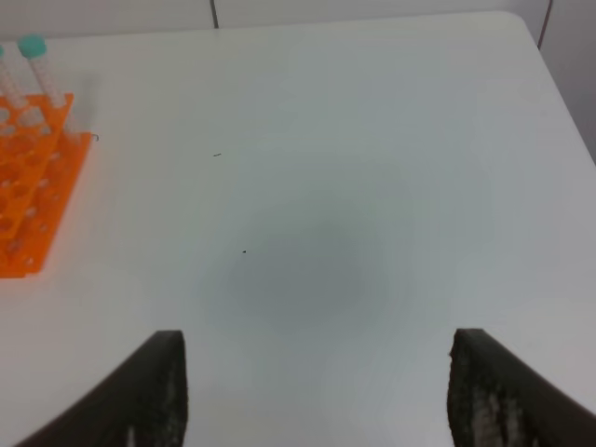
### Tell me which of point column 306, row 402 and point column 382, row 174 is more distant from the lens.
point column 382, row 174

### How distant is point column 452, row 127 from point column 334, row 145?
about 11.6 centimetres

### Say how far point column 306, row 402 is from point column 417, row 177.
about 23.1 centimetres

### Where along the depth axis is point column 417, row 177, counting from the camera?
about 50.4 centimetres

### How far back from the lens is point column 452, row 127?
about 54.6 centimetres

